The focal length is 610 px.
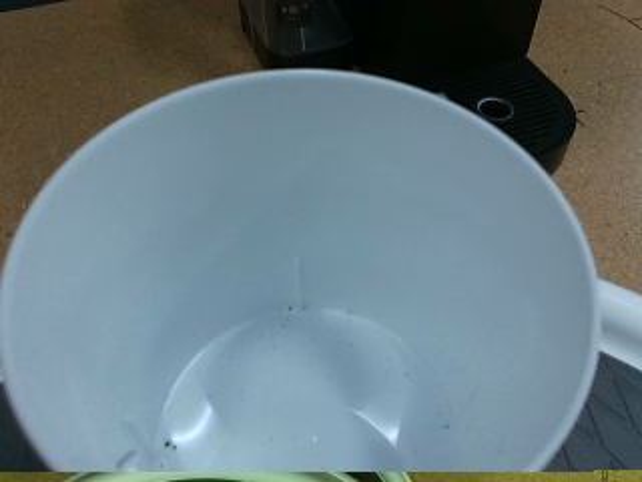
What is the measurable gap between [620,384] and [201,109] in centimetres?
12.3

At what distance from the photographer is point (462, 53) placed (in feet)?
1.556

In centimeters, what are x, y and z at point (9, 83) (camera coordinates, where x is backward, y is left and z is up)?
(-52.0, 27.1, 13.2)

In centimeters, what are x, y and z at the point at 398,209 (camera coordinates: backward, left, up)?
(-11.5, -1.3, 0.6)

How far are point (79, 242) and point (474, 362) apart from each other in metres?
0.073

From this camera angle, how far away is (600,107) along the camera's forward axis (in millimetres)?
512

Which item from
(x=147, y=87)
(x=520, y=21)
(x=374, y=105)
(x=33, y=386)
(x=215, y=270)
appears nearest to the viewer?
(x=33, y=386)

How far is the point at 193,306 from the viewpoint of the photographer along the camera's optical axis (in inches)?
5.05

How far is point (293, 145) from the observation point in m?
0.107

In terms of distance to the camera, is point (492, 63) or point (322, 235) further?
point (492, 63)

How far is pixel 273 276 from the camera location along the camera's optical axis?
0.447 feet

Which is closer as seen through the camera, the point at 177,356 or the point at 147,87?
the point at 177,356

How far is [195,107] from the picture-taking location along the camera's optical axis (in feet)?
0.313

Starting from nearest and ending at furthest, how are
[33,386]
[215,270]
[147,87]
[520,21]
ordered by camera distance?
[33,386] < [215,270] < [520,21] < [147,87]

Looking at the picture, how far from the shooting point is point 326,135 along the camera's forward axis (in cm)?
10.6

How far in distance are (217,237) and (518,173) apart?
59mm

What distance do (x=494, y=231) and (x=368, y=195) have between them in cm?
2.6

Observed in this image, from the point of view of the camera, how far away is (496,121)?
0.452 metres

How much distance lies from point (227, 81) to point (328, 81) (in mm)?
16

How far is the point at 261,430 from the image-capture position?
13.0cm

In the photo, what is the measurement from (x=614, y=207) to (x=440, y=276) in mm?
367

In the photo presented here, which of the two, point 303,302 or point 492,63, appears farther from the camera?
point 492,63

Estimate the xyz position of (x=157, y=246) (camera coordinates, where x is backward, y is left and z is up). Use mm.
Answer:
(-109, 31, -1)
